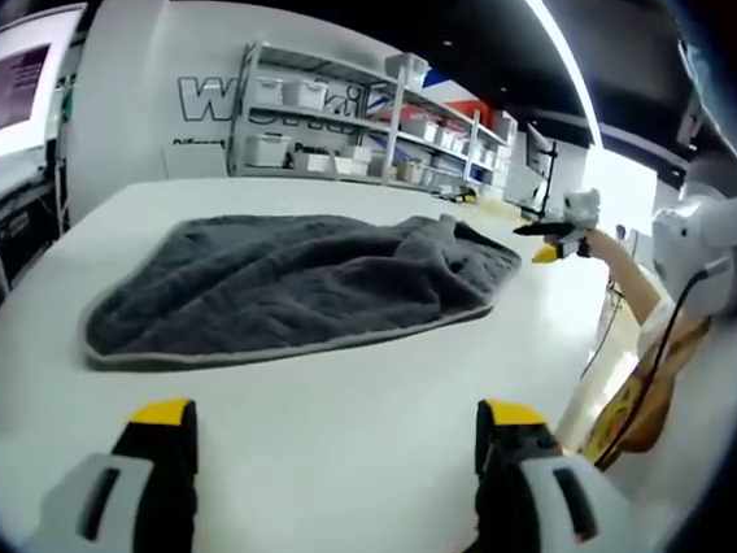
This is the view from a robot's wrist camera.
Q: Tell me the distance from the viewpoint to the spot at pixel 483,129.
Options: 3.8 metres | 2.1 metres
A: 3.8 metres
Q: Tell me the distance from the viewpoint to the spot at pixel 158,151.
Options: 5.7 metres | 1.7 metres | 3.1 metres
A: 1.7 metres
Q: Tell me the distance from the viewpoint to the spot at pixel 382,66.
Options: 1.8 metres | 2.7 metres
A: 2.7 metres
Q: Tell me the distance from the viewpoint to the spot at pixel 282,94.
Options: 0.7 metres | 1.2 metres | 1.9 metres
A: 1.9 metres
Q: Tell me the distance from the viewpoint to the spot at pixel 296,46.
Options: 7.4 metres | 14.3 metres | 3.9 metres | 2.0 metres
A: 2.0 metres
